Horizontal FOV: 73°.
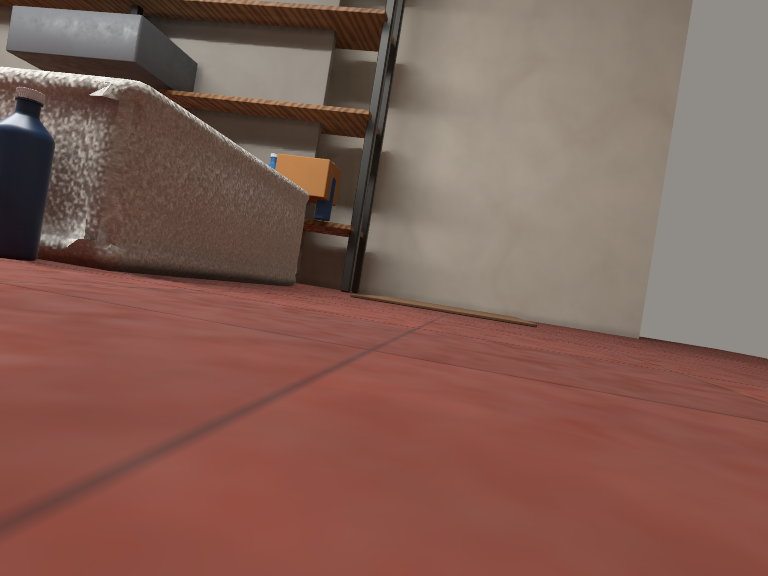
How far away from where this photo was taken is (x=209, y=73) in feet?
9.303

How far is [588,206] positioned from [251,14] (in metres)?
2.039

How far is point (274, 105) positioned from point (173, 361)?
2552 mm

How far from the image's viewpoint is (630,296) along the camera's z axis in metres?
2.716

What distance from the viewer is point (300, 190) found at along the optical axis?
5.888 feet

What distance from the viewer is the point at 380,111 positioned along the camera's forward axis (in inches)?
109.20

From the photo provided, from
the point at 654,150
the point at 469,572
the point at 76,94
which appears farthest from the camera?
the point at 654,150

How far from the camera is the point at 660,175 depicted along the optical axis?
270.8 centimetres

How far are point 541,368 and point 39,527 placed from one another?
42.9 cm

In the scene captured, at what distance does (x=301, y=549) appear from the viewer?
0.305 ft

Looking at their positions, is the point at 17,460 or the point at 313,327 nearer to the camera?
the point at 17,460

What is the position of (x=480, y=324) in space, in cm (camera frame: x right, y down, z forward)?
(23.2, 8.8, 124.4)

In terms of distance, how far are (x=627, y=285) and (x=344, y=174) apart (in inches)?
65.41

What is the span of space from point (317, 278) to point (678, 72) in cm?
222.3

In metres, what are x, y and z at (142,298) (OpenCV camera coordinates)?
(-0.245, 0.011, 0.526)

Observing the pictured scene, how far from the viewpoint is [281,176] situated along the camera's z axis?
162.0cm

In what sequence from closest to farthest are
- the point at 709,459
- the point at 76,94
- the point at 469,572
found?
the point at 469,572 < the point at 709,459 < the point at 76,94

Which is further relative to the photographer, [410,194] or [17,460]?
[410,194]

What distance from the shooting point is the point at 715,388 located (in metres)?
0.542

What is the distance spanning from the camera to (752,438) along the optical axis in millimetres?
279

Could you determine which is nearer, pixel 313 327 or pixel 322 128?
pixel 313 327

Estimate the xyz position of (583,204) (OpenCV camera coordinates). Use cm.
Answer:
(106.7, -44.6, 276.8)

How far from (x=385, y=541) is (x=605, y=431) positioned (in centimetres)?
17.0
